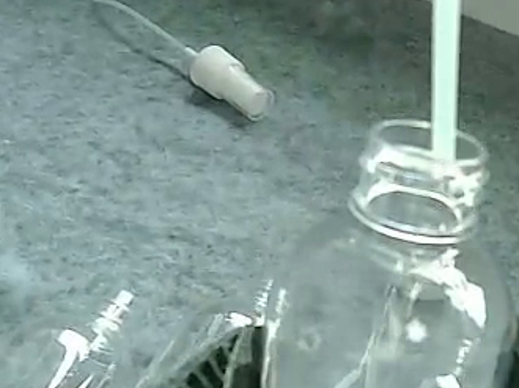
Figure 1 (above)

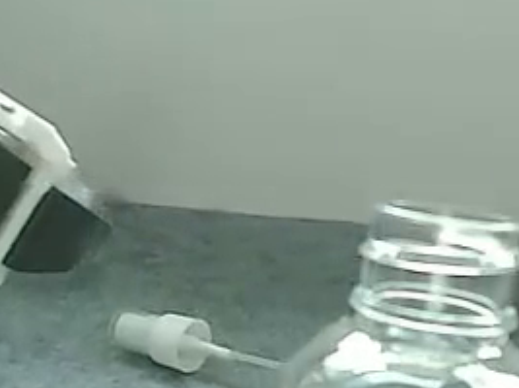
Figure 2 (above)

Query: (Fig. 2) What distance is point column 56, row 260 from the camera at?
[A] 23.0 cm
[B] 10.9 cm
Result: A
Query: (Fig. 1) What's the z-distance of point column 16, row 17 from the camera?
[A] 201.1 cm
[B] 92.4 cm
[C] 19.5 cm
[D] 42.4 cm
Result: D
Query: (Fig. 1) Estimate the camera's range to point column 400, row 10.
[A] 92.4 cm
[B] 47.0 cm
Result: B
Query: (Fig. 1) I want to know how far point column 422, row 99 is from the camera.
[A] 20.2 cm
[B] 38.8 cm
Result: B
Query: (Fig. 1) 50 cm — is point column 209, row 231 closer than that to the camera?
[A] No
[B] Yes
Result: B
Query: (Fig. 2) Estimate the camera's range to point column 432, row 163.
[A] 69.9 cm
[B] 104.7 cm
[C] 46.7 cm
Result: C
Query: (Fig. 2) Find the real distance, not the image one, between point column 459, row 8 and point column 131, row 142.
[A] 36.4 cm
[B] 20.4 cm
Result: B
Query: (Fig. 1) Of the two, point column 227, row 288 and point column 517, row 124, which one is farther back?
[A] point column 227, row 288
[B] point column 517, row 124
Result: B
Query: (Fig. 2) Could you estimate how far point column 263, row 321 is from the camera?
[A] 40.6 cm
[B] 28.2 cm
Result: A
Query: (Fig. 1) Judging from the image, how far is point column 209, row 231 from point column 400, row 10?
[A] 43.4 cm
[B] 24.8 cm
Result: B
